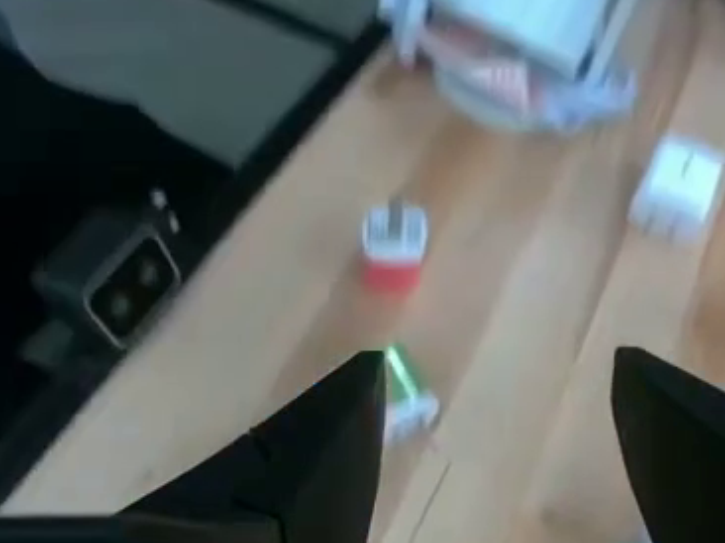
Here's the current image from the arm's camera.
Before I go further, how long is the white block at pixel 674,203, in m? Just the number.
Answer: 0.056
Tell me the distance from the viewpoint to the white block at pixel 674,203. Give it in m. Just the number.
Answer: 0.347
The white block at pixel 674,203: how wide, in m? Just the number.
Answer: 0.039
